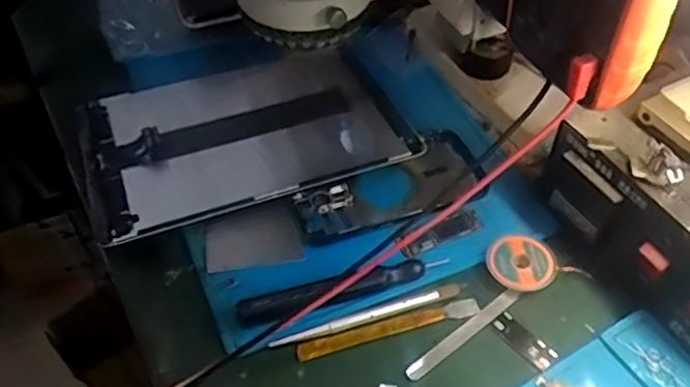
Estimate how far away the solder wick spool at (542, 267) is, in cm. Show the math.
Edges: (485, 256), (591, 277)
Physical size across the line of sight ≈ 7.3 cm
Size in pixels = √((591 − 485)² + (277 − 256)²) = 108 px
Focal length ≈ 660 px
Distance = focal length × physical size / size in pixels = 660 × 7.3 / 108 = 44.6 cm
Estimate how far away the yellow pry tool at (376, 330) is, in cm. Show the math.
Edges: (296, 353), (477, 303)
Physical size across the line of sight ≈ 12.0 cm
Size in pixels = √((477 − 296)² + (353 − 303)²) = 188 px
Distance = focal length × physical size / size in pixels = 660 × 12.0 / 188 = 42.1 cm
